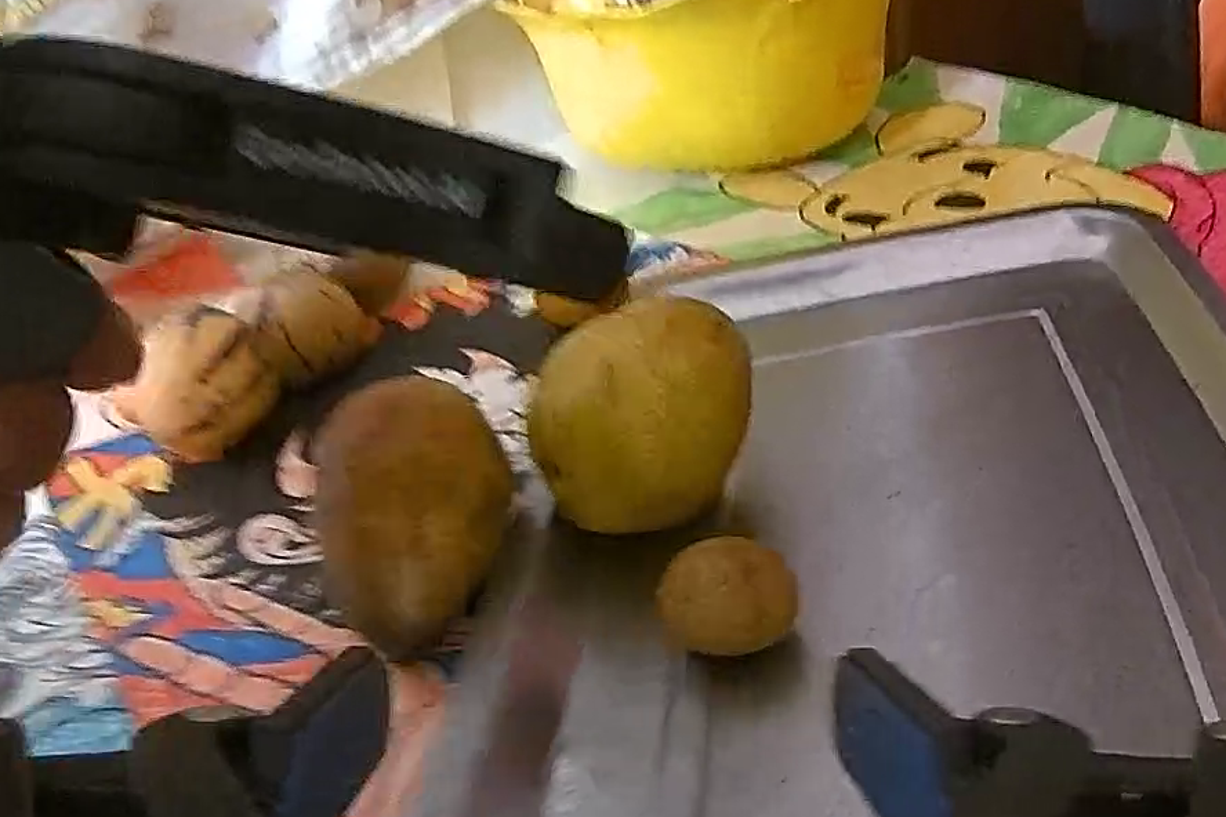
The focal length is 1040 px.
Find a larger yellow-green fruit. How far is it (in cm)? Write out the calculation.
Position in the image: (642, 413)
Endpoints: (639, 296), (639, 534)
Span in pixels = 534 − 296 = 238 px
Physical span ≈ 6.2 cm
Distance from the camera = focal length × physical span ÷ span in pixels = 1040 × 6.2 ÷ 238 = 27.1 cm
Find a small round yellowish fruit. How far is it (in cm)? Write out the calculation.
Position in the image: (728, 595)
Endpoints: (659, 619), (794, 574)
Span in pixels = √((794 − 659)² + (619 − 574)²) = 142 px
Physical span ≈ 3.0 cm
Distance from the camera = focal length × physical span ÷ span in pixels = 1040 × 3.0 ÷ 142 = 22.0 cm
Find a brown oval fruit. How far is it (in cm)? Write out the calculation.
Position in the image: (414, 512)
Endpoints: (317, 536), (513, 496)
Span in pixels = √((513 − 317)² + (536 − 496)²) = 200 px
Physical span ≈ 4.9 cm
Distance from the camera = focal length × physical span ÷ span in pixels = 1040 × 4.9 ÷ 200 = 25.5 cm
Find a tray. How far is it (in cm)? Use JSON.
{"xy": [1084, 461], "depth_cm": 24.5}
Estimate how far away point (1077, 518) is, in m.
0.229
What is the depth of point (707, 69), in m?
0.440
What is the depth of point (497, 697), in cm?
21.3
